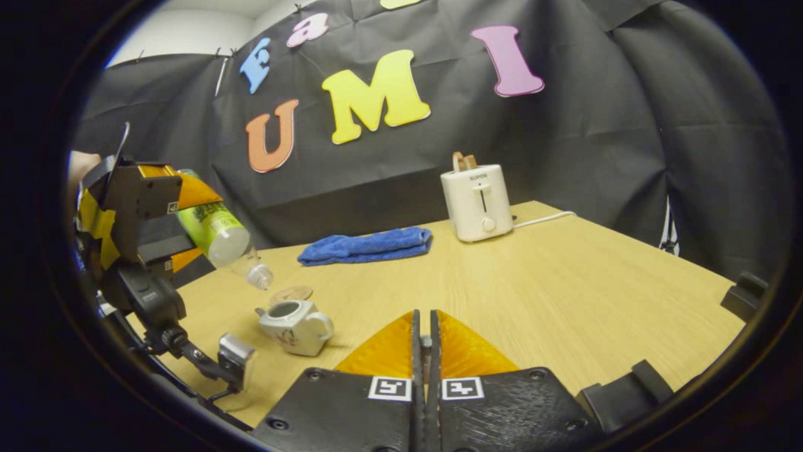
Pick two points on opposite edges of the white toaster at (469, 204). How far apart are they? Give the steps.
True span ≈ 12.8 cm
Edge pixels: (448, 209), (507, 196)
Span in pixels = √((507 − 448)² + (209 − 196)²) = 60 px
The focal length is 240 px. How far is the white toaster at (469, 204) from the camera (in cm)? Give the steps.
Distance = focal length × true span / span in pixels = 240 × 12.8 / 60 = 51.2 cm
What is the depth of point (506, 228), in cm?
48.9
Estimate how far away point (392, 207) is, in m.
0.78
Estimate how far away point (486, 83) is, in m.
0.64
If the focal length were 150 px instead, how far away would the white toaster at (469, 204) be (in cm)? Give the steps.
Distance = focal length × true span / span in pixels = 150 × 12.8 / 60 = 32.0 cm
